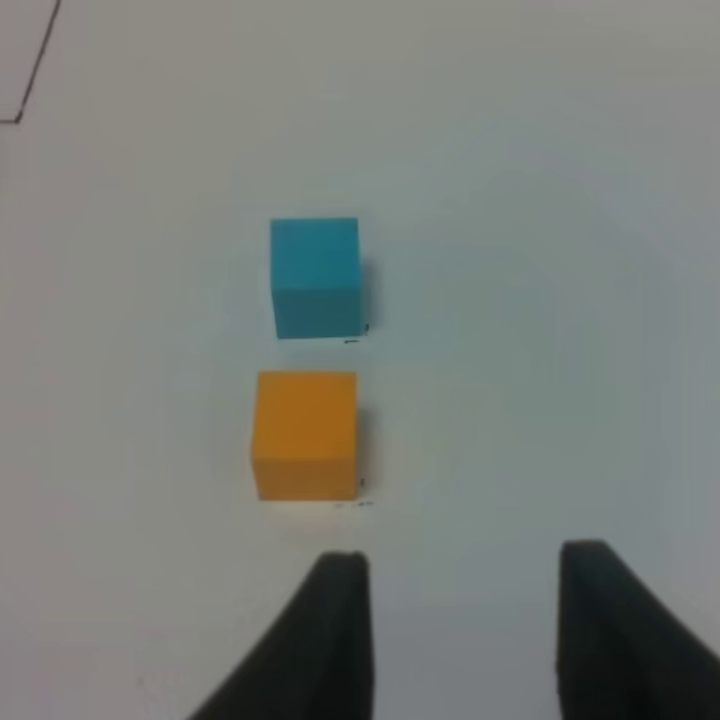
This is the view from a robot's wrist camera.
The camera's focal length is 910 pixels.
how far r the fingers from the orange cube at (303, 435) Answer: It's 24.6cm.
